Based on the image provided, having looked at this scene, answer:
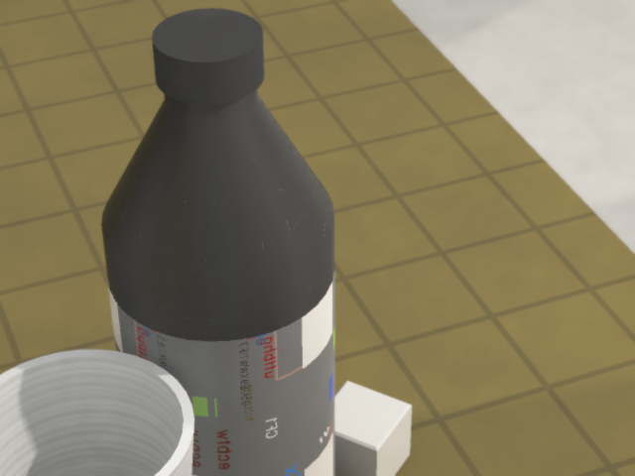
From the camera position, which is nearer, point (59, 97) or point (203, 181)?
point (203, 181)

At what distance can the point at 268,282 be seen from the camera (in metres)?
0.41

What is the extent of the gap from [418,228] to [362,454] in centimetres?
16.6

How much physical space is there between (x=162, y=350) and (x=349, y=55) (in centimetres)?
38.8

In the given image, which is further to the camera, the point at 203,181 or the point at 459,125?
the point at 459,125

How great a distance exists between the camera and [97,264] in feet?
2.09

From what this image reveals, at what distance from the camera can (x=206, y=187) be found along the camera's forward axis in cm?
39.9

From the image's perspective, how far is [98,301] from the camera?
61.6 centimetres

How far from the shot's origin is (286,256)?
408mm

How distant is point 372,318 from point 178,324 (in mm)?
203

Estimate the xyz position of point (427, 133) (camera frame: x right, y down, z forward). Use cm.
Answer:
(5.4, -5.1, 71.9)

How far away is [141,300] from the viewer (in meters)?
0.41

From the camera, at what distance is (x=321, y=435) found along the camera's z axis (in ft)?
1.52

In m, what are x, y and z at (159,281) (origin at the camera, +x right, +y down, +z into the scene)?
(-0.044, 0.012, 0.406)

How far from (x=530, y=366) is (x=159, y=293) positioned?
21.9cm

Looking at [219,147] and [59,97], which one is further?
[59,97]

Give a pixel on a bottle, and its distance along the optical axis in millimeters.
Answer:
[227, 257], 402 millimeters

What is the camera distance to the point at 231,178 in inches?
15.72
